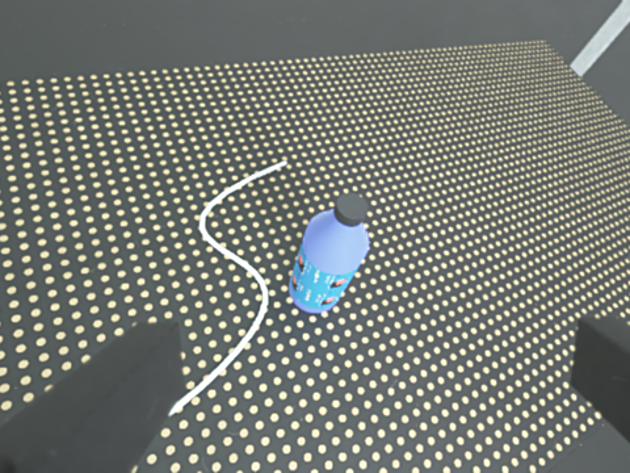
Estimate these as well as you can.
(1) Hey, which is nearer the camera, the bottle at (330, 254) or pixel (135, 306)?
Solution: the bottle at (330, 254)
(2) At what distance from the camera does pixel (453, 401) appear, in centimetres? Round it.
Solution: about 47 centimetres
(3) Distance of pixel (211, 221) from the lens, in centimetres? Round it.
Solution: about 54 centimetres
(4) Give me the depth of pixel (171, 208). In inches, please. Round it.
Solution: about 21 inches
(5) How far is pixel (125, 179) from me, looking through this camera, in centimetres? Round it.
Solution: about 55 centimetres
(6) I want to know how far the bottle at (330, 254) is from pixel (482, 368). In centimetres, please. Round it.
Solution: about 28 centimetres
